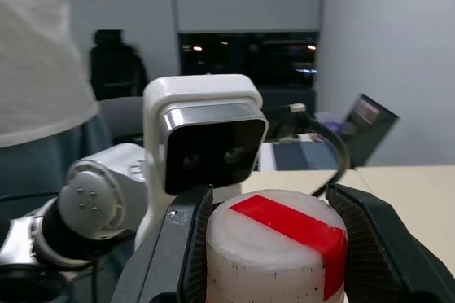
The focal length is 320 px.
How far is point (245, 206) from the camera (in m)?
0.09
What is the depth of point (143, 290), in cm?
6.1
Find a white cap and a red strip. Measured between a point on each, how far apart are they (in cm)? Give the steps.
White cap: pixel (268, 277), depth ≈ 7.3 cm
Red strip: pixel (325, 239), depth ≈ 7.8 cm
Difference in the image plane ≈ 1.6 cm
Depth difference = 7.8 − 7.3 = 0.5 cm
Total distance = √(difference in the image plane² + depth difference²) = √(1.6² + 0.5²) = 1.7 cm
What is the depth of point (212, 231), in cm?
8.4
